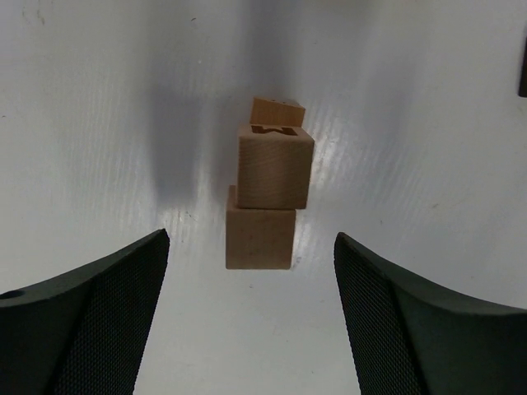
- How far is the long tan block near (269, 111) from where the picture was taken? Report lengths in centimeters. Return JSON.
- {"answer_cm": 14.8}
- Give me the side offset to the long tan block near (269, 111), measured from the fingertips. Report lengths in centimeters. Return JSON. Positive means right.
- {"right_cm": 0.9}
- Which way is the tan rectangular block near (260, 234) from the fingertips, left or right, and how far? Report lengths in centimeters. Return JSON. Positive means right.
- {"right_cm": 0.5}
